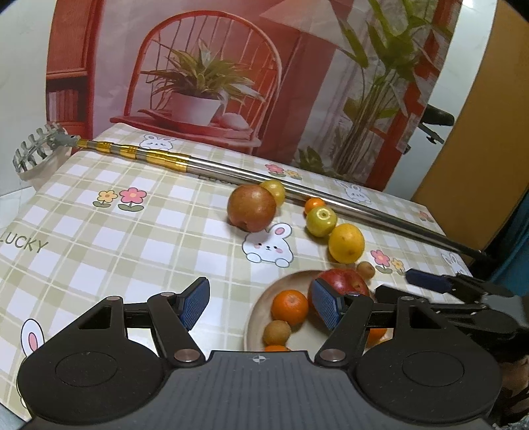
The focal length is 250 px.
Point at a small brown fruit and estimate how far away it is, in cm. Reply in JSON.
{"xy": [277, 332], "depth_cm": 20.9}
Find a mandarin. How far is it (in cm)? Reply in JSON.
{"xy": [290, 307], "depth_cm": 22.9}
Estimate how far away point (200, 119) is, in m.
0.644
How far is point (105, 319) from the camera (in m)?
0.077
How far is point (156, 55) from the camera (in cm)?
49.8
